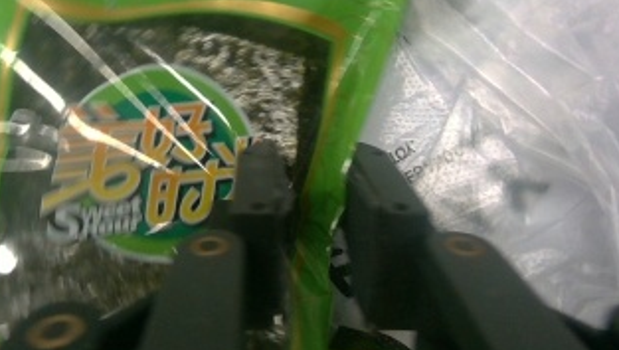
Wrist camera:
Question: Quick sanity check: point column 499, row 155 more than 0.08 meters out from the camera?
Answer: Yep

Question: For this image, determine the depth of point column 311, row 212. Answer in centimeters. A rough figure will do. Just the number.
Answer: 9

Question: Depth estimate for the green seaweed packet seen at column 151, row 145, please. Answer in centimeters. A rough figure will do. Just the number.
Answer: 9

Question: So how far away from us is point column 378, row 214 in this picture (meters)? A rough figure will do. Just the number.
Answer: 0.07

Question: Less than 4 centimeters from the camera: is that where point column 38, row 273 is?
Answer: Nope

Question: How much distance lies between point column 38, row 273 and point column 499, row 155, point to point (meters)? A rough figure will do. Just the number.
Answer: 0.11

